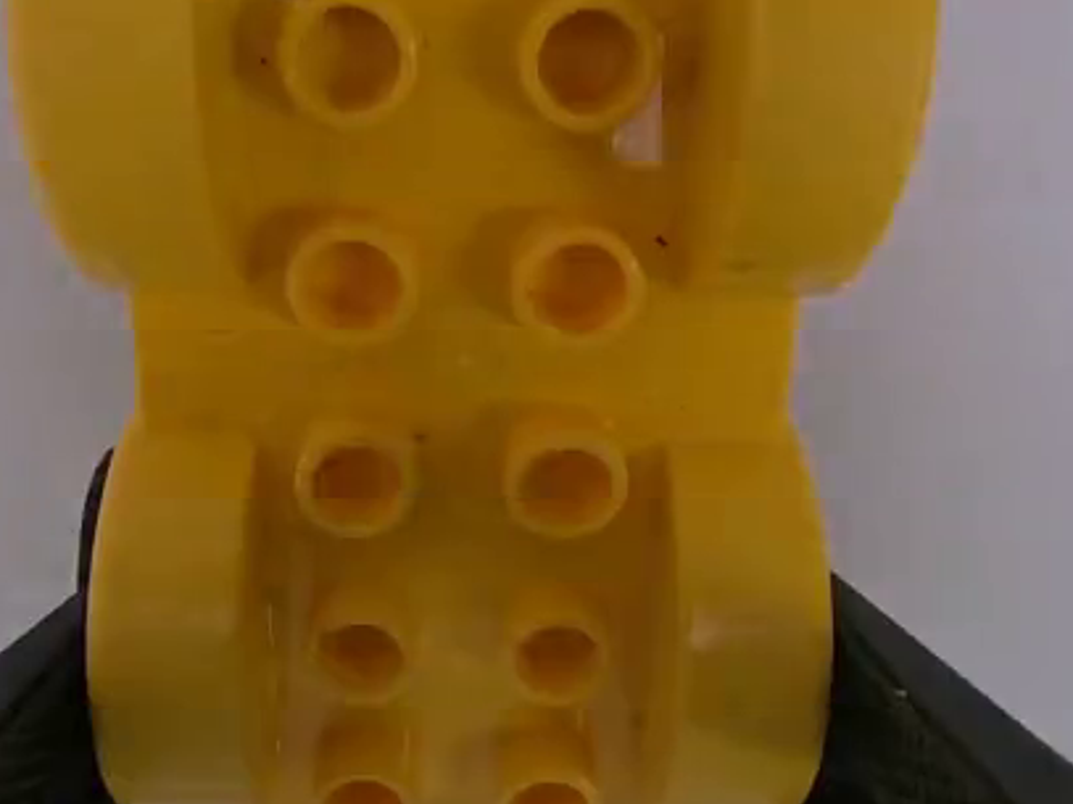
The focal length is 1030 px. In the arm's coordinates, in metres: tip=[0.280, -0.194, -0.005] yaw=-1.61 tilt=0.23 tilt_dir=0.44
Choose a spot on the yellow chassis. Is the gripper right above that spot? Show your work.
Yellow chassis: pixel (462, 365)
Where the gripper would land: (457, 628)
Offset right in the image ≈ 0.001 m
Offset up in the image ≈ 0.029 m
Image right, in the arm's axes = (cos(yaw), sin(yaw)) = (cos(-1.61), sin(-1.61)) = (-0.039, -0.999)
Image up, in the arm's axes = (-sin(yaw), cos(yaw)) = (0.999, -0.039)
Move = offset right × image right + offset up × image up = 0.001 × (-0.039, -0.999) + 0.029 × (0.999, -0.039) = (0.029, -0.002) m
Goal = tip + move = (0.280, -0.194) + (0.029, -0.002) = (0.309, -0.196) m
Length of the move = √(0.029² + (-0.002)²) = 0.029 m
Lined up (within 0.02 m)? 0.029 ≥ 0.02, so no
